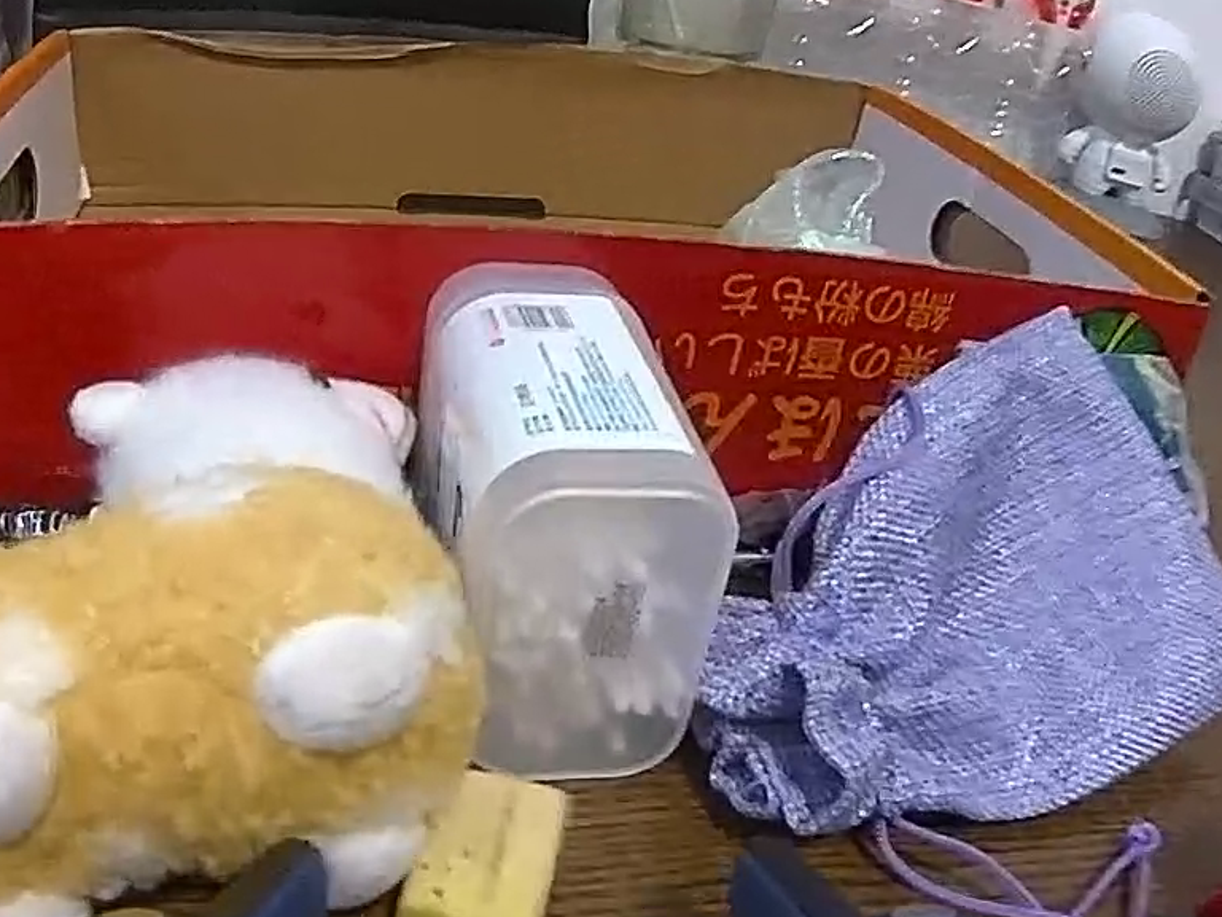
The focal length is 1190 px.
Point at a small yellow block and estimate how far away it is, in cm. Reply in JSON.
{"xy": [484, 874], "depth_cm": 17.7}
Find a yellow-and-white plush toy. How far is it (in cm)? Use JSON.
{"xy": [126, 683], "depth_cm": 15.0}
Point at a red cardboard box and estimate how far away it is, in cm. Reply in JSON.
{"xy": [221, 301], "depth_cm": 23.8}
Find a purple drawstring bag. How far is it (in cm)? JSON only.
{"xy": [985, 604], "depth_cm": 23.5}
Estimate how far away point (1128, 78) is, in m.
0.581
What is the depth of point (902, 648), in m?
0.212
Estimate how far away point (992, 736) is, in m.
0.217
